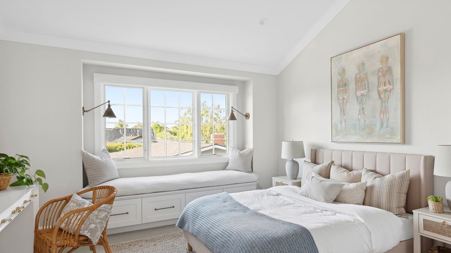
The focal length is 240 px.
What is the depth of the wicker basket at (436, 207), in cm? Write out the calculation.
Endpoints: (428, 206), (443, 206)
Real span ≈ 13.6 cm
Span in the image = 443 - 428 = 15 px
Depth = focal length × real span / span in the image = 240 × 13.6 / 15 = 217.6 cm
